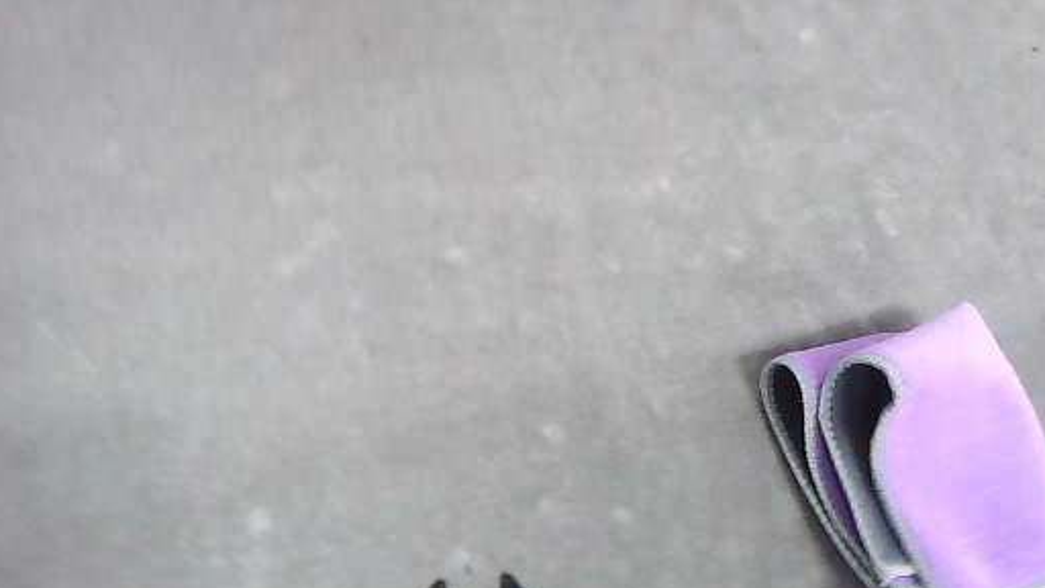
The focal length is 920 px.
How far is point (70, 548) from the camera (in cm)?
31.4
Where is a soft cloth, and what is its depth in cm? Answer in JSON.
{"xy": [909, 433], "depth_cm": 39.6}
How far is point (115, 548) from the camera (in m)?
0.319
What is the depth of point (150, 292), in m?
0.358
